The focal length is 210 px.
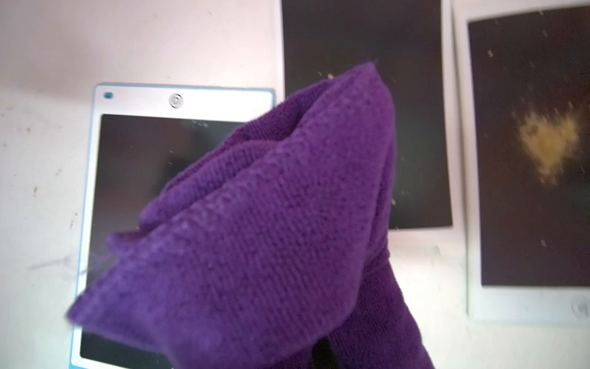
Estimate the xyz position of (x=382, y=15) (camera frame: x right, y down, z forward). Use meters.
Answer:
(0.087, -0.145, 0.190)

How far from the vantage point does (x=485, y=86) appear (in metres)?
0.18

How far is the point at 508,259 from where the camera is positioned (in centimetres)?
17.4

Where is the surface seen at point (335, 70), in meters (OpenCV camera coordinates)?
(0.044, -0.099, 0.193)

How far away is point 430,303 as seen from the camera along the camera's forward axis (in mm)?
179

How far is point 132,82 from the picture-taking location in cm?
21.2

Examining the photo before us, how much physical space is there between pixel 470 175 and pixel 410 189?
0.05m

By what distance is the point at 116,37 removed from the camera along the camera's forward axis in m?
0.21

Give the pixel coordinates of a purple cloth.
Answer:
(272, 223)

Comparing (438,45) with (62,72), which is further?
(62,72)

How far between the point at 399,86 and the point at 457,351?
0.22m

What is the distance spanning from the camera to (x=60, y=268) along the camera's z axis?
0.21 meters

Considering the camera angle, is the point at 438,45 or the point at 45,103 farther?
the point at 45,103

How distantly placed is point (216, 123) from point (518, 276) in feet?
0.96

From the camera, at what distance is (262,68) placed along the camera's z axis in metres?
0.20

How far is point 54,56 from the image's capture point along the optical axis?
0.22 metres

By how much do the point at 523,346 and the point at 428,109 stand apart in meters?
0.20
